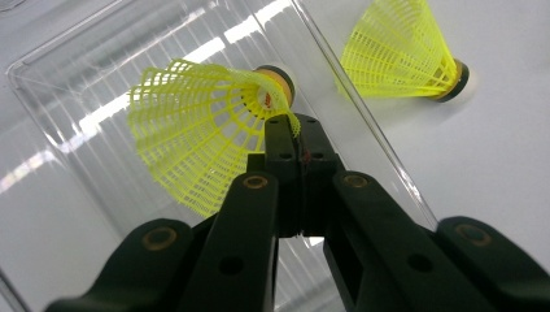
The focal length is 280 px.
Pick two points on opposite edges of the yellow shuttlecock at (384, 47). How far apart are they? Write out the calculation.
True size ≈ 5.9 cm
Edges: (345, 45), (448, 51)
Size in pixels = sqrt((448 - 345)^2 + (51 - 45)^2) = 103 px
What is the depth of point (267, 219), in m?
0.06
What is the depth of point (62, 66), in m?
0.17
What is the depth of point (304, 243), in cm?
18.5
